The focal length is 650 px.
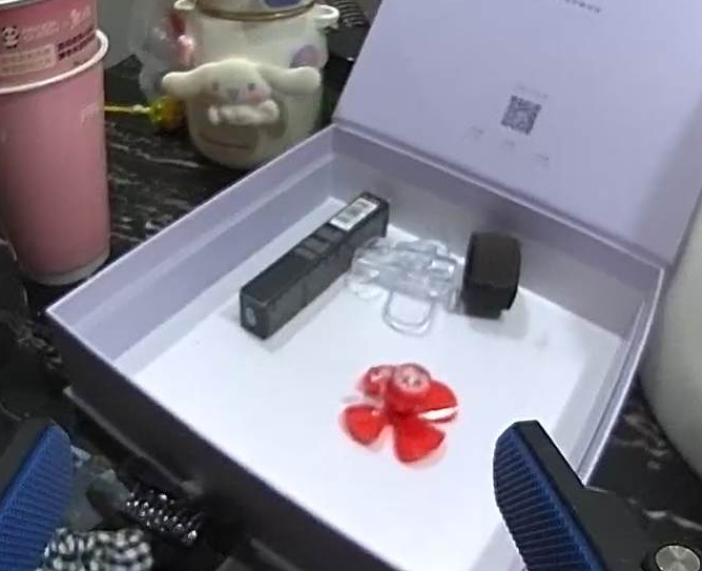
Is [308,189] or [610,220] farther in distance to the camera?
[308,189]

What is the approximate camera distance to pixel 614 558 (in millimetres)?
80

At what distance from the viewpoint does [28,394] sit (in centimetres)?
29.4

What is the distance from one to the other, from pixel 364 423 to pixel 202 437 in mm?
93

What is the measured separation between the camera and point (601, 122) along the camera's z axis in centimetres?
33.4

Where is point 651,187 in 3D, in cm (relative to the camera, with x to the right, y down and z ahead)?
(16.5, -5.1, 32.4)

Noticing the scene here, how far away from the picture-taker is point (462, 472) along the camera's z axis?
11.33 inches

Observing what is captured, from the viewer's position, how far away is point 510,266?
1.120ft

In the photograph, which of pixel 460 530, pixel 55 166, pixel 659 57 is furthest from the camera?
pixel 659 57

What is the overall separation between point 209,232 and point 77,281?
0.298 ft

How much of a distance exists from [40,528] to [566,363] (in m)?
0.300

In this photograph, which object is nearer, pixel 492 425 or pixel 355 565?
pixel 355 565

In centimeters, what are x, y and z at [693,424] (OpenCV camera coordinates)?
(17.5, 7.1, 29.2)

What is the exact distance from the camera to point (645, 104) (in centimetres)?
32.4

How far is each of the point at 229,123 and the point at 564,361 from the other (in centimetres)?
24.8

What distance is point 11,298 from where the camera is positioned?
341mm

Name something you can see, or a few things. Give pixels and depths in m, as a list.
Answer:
- open gift box [571,4]: 0.339 m

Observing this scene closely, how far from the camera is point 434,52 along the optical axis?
0.373 m
